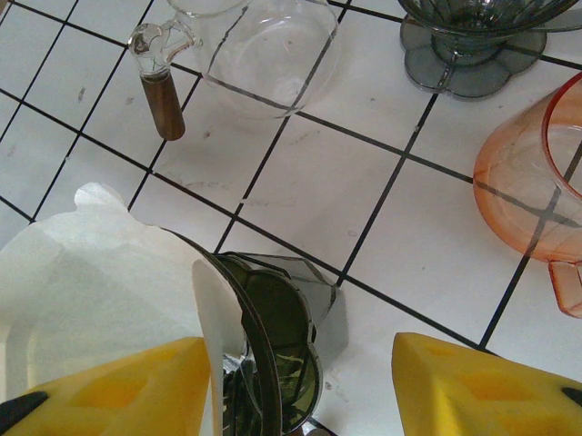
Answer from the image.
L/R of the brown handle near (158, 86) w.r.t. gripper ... Left
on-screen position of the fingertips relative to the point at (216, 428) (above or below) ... Above
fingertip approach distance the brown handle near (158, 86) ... 18.5 cm
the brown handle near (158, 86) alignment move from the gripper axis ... 9.1 cm left / 4.7 cm up
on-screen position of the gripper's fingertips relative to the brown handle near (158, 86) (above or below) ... Below
